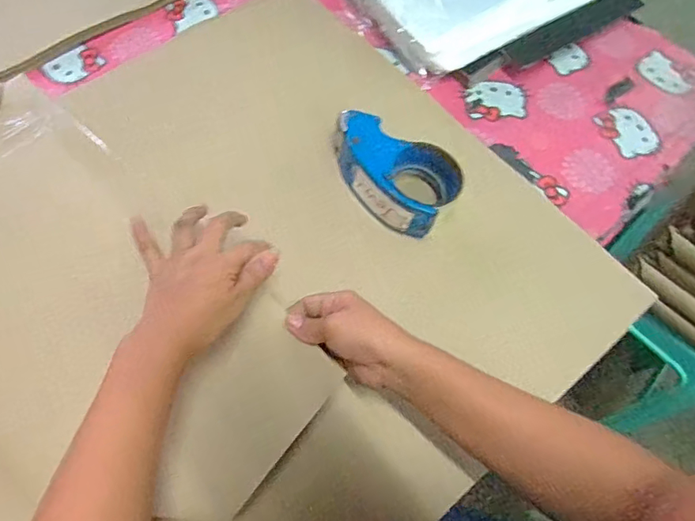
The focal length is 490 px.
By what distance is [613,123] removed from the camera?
663 millimetres

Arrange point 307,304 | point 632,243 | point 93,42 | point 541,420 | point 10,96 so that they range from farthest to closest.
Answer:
point 632,243, point 93,42, point 10,96, point 307,304, point 541,420

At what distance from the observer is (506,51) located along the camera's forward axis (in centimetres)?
67.2

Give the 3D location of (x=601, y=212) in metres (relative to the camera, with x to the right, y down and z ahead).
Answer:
(0.292, -0.058, 0.600)

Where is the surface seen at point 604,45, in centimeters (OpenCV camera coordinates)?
(35.6, -30.4, 71.0)

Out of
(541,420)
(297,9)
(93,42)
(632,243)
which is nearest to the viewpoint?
(541,420)

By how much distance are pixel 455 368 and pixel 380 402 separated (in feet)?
0.339

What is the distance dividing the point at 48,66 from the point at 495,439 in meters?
0.660

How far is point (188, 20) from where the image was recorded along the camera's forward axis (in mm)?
650

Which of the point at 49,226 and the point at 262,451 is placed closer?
the point at 262,451

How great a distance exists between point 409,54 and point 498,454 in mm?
493

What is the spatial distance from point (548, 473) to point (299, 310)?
0.746 ft

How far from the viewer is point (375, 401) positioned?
46.6 cm

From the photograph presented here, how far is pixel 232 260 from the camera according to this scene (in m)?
0.397

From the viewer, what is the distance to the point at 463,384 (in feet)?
1.273

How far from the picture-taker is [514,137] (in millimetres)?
632

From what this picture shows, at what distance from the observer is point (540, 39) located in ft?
2.262

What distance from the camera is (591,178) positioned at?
24.22 inches

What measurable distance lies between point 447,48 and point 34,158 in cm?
51.6

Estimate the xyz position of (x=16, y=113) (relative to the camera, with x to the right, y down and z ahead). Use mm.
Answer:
(-363, -161, 493)

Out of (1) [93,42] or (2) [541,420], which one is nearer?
(2) [541,420]

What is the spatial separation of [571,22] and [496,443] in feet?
1.973
